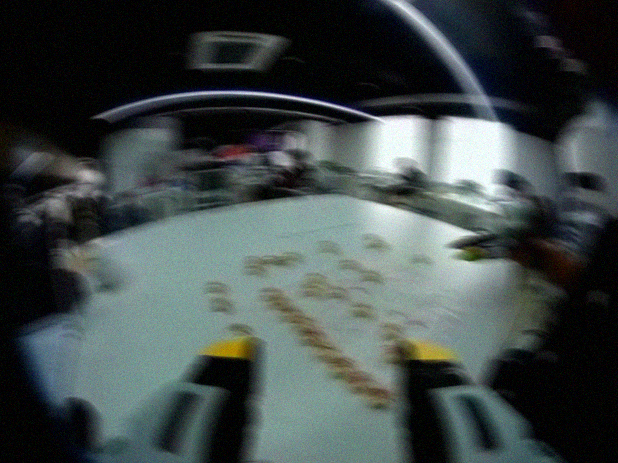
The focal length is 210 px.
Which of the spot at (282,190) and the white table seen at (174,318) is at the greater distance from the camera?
spot at (282,190)
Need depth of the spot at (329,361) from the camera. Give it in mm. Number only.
219
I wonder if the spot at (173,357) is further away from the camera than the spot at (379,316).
no
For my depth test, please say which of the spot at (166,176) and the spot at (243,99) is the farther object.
spot at (243,99)
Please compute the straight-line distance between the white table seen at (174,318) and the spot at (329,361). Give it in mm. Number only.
257
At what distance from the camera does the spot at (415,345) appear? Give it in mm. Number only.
94
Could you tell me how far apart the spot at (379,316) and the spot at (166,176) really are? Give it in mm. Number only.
3942
